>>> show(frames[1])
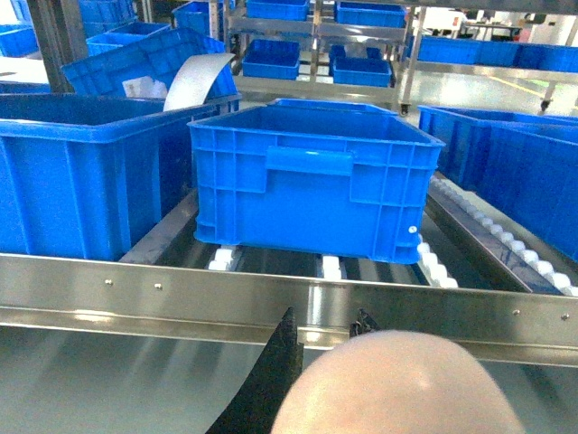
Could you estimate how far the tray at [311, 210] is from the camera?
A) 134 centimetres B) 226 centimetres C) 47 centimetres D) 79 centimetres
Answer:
C
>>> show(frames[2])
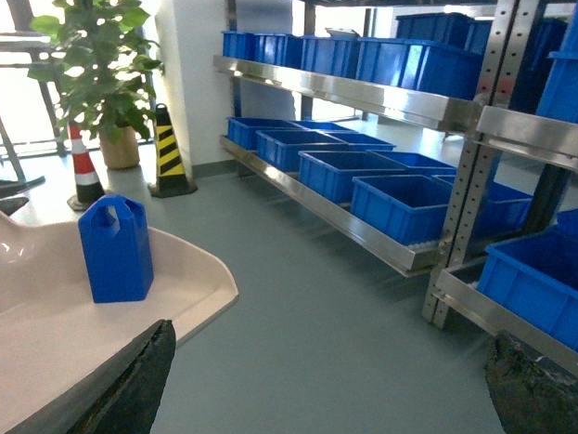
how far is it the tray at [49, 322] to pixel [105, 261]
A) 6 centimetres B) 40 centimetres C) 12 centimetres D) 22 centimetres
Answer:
A
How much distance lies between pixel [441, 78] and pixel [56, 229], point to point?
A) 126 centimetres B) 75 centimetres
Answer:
A
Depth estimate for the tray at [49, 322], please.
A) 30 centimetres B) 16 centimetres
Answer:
A
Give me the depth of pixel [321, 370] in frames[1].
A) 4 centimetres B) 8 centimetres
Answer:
B
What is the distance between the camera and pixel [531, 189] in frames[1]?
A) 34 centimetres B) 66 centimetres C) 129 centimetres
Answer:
B
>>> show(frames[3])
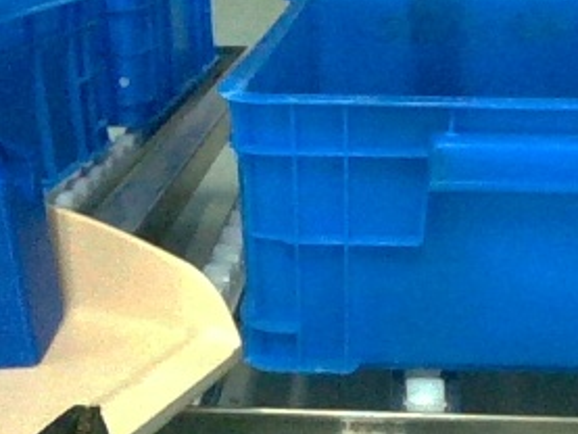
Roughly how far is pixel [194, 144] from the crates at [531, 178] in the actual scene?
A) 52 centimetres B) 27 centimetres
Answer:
A
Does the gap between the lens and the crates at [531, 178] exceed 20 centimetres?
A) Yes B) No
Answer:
A
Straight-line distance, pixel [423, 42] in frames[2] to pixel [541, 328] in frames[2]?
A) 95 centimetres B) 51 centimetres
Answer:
A
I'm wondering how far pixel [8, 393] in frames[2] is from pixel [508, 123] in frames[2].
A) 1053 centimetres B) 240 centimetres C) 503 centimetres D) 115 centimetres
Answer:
D
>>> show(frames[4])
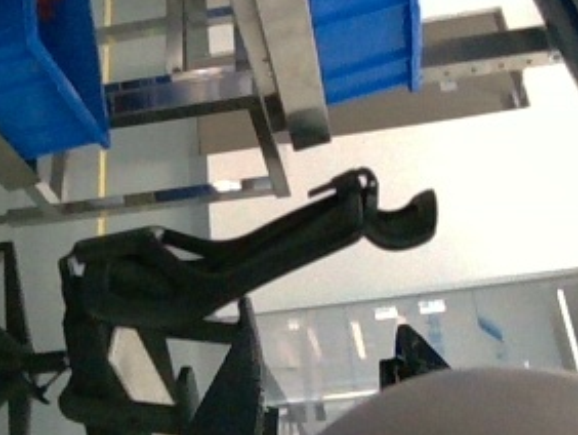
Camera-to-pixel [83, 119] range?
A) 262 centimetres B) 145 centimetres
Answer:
B
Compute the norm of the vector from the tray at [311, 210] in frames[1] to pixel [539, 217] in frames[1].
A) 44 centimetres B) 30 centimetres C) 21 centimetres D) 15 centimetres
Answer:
A
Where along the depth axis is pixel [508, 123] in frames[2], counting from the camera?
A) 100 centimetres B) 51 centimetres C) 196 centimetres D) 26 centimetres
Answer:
A
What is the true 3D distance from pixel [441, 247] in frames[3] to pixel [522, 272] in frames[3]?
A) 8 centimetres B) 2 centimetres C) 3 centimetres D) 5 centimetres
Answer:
D
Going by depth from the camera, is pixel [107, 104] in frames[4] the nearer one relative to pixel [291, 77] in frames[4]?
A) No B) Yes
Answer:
A
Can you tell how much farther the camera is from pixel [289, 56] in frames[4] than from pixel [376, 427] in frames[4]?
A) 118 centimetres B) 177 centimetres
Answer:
A
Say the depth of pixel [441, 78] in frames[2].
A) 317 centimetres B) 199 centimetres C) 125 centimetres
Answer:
C
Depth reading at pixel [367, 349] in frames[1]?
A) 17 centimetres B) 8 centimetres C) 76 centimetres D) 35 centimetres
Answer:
B
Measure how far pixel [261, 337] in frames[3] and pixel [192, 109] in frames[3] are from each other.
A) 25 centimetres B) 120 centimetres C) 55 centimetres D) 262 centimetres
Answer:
C
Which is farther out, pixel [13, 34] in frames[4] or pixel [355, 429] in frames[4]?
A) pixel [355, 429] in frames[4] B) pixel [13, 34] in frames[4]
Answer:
B
